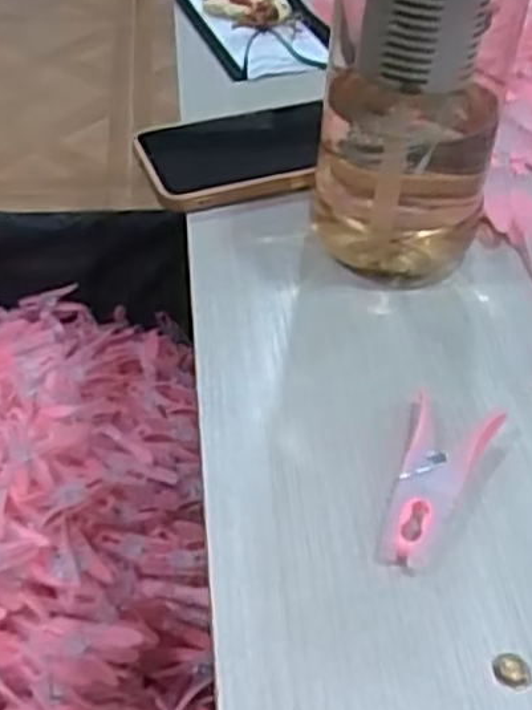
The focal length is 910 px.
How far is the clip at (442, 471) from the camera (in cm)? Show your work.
Endpoints: (427, 399), (383, 562)
Actual span ≈ 6.4 cm
Span in the image = √((427 − 383)² + (562 − 399)²) = 169 px
Depth = focal length × actual span ÷ span in the image = 910 × 6.4 ÷ 169 = 34.5 cm
